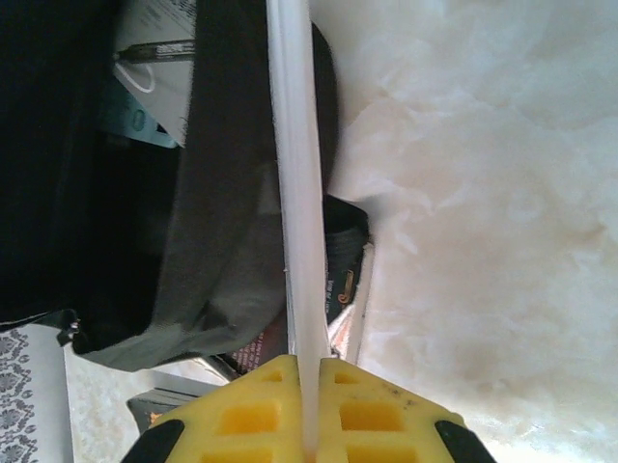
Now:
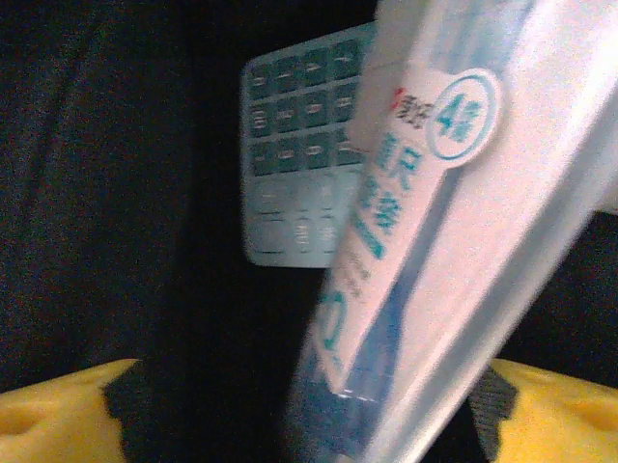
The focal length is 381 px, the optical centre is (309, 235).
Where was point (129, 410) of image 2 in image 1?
on the gripper
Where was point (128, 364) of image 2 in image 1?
on the gripper
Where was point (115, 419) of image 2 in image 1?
on the gripper
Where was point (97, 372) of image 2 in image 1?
on the gripper
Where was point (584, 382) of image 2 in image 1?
on the gripper
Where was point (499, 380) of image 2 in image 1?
on the gripper
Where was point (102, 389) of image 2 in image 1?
on the gripper
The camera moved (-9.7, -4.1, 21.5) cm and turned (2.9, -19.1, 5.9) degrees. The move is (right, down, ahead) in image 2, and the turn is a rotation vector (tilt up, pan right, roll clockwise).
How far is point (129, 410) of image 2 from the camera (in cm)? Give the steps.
Match in image 1: it moves with the camera, so can't triangulate
Depth by eye ≈ 8.8 cm
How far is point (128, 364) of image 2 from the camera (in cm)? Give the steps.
Match in image 1: it moves with the camera, so can't triangulate
Depth by eye ≈ 8.8 cm
